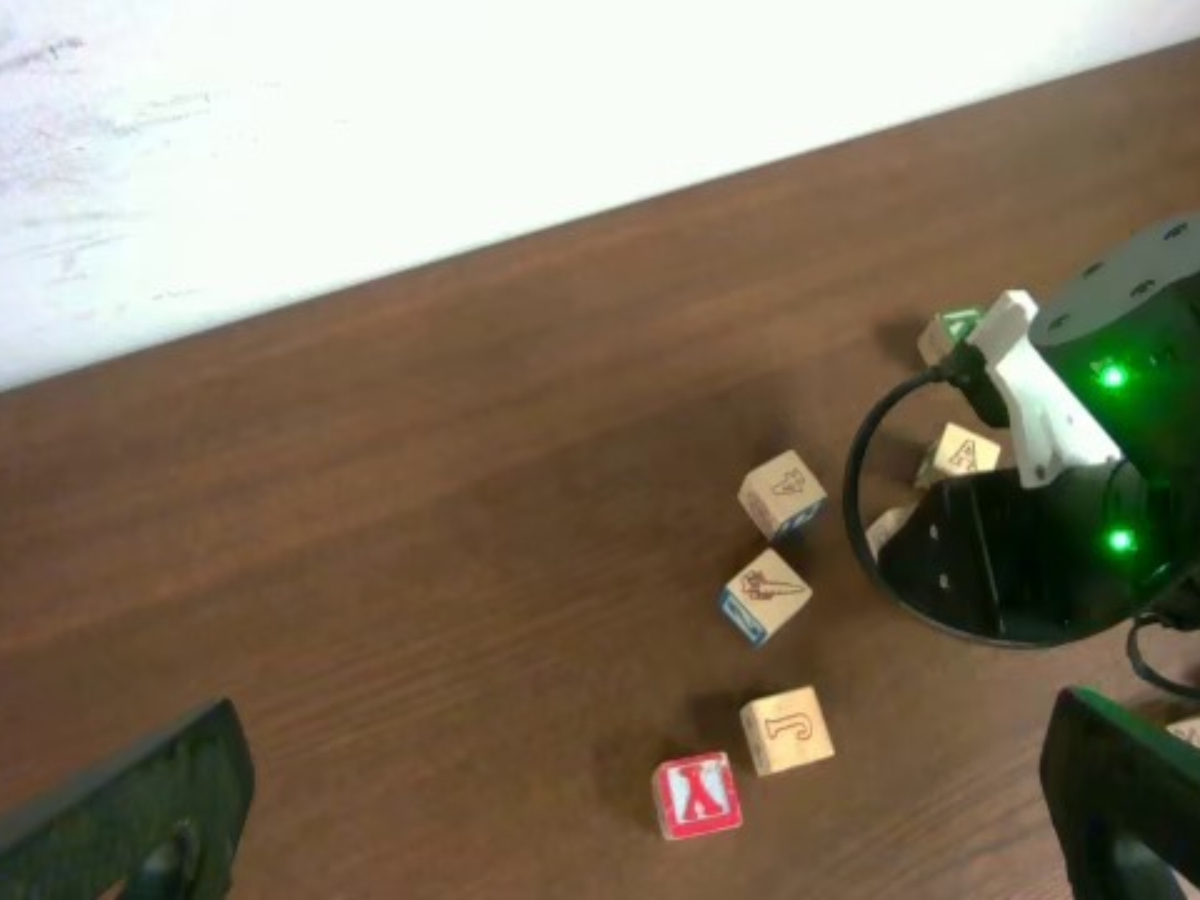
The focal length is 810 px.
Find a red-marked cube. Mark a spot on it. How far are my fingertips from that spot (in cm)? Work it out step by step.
Where the fingertips would meet: pixel (643, 739), depth ≈ 9.5 cm
Red-marked cube: pixel (696, 798), depth ≈ 33.8 cm
Ahead = object depth - fingertip depth = 33.8 - 9.5 = 24.3 cm
Right of the fingertips ≈ 1.9 cm
Down from the fingertips ≈ 11.1 cm
Straight-line distance = sqrt(ahead^2 + right^2 + down^2) = sqrt(24.3^2 + 1.9^2 + 11.1^2) = 26.8 cm
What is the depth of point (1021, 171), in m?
0.574
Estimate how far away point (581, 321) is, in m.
0.483
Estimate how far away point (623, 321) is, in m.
0.486
